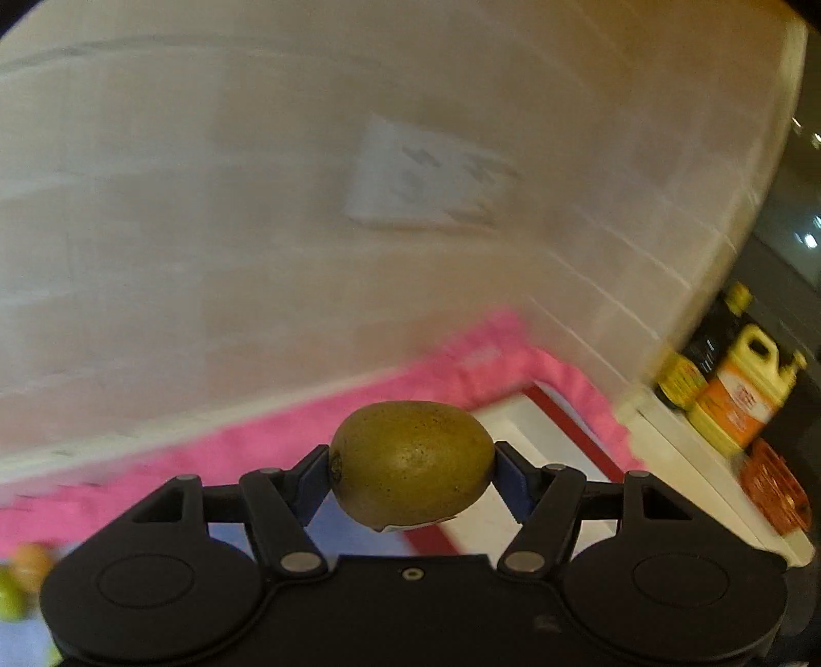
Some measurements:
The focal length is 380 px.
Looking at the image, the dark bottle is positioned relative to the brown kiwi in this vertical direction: up.
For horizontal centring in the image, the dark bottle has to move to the left.
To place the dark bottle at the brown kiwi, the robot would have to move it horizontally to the left in the image.
